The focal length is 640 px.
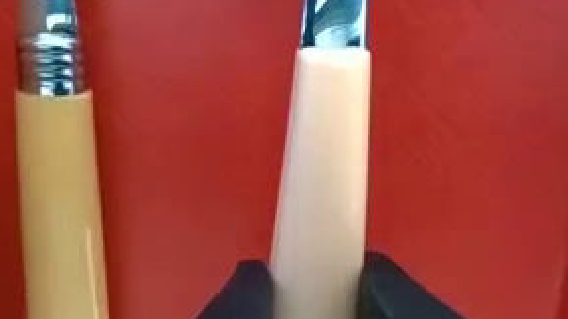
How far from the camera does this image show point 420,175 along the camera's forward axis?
12.2 centimetres

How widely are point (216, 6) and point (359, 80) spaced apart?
0.103 ft

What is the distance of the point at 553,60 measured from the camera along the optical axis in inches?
4.48

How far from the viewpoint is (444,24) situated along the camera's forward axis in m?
0.11

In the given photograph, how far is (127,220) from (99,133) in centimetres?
1.9

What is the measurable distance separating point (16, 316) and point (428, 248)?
8.8 cm

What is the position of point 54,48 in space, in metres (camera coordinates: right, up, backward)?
(-0.040, 0.019, -0.109)

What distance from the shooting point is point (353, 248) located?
0.10 m

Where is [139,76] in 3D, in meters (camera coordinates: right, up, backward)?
(-0.027, 0.015, -0.118)

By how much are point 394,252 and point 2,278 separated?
82 mm

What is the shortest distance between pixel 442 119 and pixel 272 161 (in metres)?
0.03

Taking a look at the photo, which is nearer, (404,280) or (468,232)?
(404,280)

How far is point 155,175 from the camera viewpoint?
12.4 cm

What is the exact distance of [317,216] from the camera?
0.10m

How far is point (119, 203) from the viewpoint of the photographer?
0.13 metres

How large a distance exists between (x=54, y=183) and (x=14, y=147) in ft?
0.05

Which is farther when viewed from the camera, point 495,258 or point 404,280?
point 495,258

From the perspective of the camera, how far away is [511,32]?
113 millimetres

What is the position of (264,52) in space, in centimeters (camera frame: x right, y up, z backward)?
(-0.4, 1.9, -11.5)

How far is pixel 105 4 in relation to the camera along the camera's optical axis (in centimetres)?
11.4
